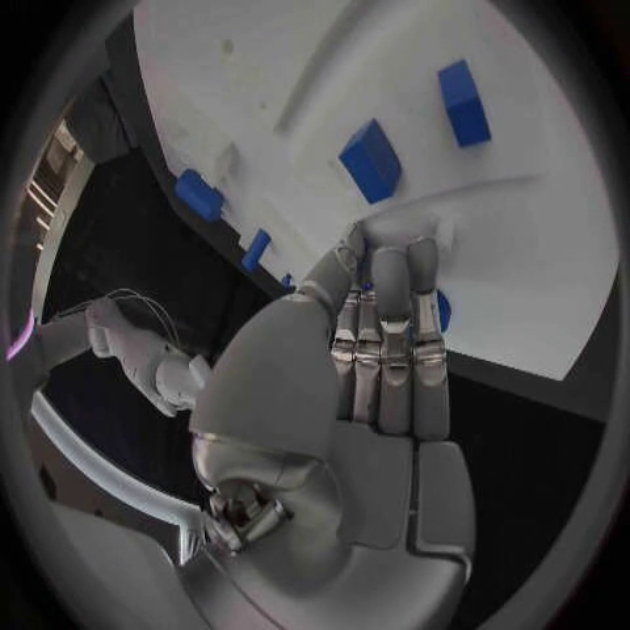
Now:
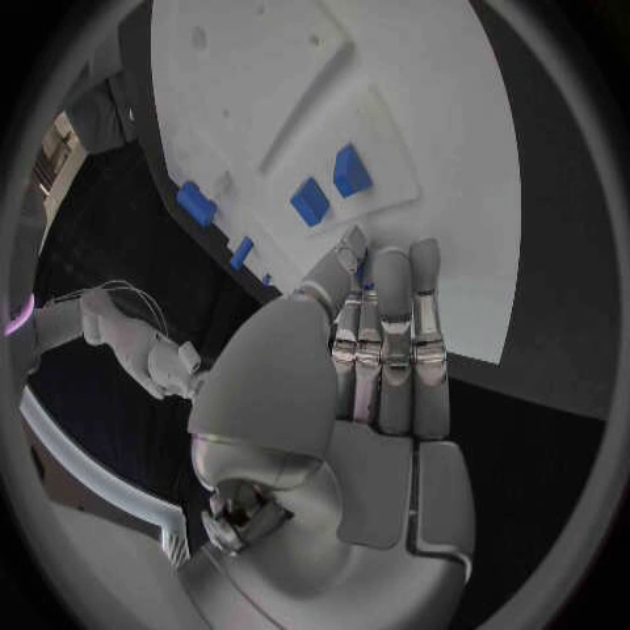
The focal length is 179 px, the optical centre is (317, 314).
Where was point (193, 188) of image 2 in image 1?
[194, 176]
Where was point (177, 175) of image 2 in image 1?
[175, 163]
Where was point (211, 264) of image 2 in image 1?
[225, 264]
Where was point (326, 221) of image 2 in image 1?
[385, 199]
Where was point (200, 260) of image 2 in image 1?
[212, 261]
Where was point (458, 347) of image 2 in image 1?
[521, 361]
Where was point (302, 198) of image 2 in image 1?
[363, 154]
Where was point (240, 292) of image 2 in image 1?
[256, 291]
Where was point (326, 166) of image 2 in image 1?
[400, 104]
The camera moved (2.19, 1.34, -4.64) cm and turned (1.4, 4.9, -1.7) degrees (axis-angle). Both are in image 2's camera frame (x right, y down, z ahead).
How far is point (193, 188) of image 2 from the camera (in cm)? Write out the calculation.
Same point in image 1: (194, 176)
Lens distortion: too large to triangulate
Depth by eye ~ 20.4 cm
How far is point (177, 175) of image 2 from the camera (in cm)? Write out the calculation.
Same point in image 1: (175, 163)
Lens distortion: too large to triangulate
Depth by eye ~ 21.2 cm
